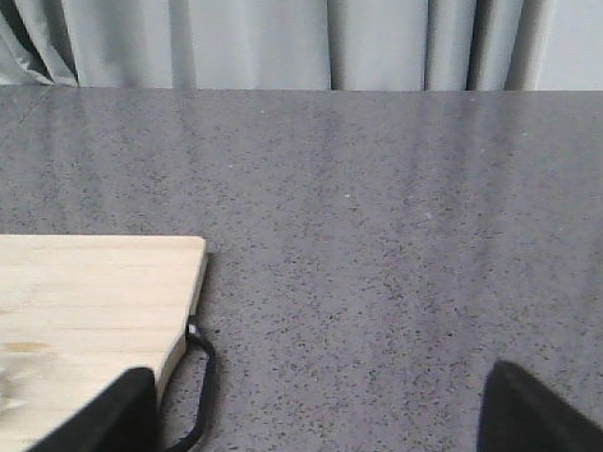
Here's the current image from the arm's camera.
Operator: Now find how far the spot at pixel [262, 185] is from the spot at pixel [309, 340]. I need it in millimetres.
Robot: 201
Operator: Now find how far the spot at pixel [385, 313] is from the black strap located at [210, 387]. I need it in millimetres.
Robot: 128
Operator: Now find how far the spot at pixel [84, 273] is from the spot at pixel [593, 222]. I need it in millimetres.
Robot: 391
